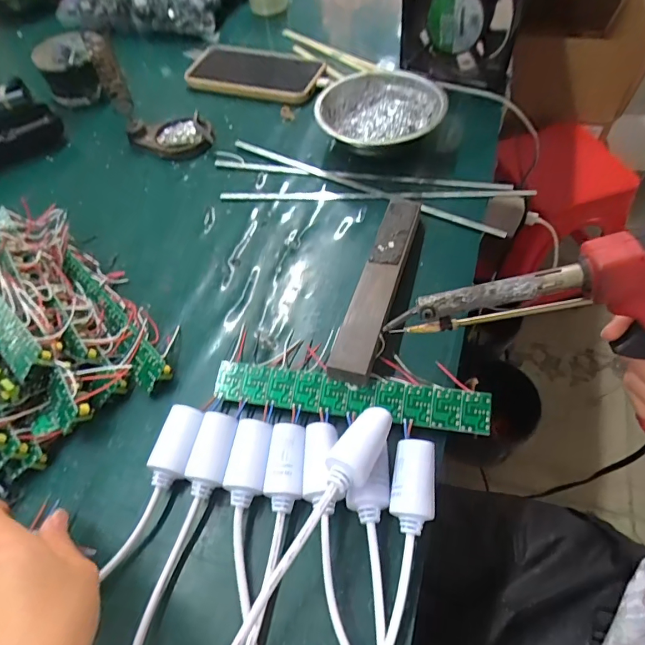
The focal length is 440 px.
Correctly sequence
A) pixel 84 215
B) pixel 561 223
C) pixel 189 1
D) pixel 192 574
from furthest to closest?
pixel 561 223, pixel 189 1, pixel 84 215, pixel 192 574

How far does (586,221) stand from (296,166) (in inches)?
29.91

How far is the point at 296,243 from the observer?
40.6cm

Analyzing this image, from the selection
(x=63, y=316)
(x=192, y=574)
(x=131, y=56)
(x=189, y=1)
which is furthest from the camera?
(x=131, y=56)

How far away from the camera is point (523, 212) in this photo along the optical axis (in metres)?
0.53

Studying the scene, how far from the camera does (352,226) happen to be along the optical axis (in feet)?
1.36

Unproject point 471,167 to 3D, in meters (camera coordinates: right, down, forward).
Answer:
(0.182, -0.187, 0.547)

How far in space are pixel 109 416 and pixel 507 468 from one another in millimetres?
1037

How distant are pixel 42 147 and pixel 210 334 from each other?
0.36 m

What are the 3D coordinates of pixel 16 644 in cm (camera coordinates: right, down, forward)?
(-12.1, 12.8, 16.9)

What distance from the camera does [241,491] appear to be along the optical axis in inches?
10.43

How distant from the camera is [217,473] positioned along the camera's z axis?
27.2 cm

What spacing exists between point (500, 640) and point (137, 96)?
0.91 metres

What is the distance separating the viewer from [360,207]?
0.43 m

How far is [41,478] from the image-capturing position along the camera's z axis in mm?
305

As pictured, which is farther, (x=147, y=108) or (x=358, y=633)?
(x=147, y=108)

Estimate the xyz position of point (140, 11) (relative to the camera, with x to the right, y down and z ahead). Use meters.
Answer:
(-0.268, -0.457, 0.688)

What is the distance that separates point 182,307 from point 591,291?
302 millimetres

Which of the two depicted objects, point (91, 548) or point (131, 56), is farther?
point (131, 56)

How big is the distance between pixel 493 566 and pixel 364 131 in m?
0.44

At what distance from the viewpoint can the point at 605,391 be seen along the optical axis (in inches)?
39.44

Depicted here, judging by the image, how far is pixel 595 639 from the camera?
0.30m

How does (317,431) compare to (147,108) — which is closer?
(317,431)
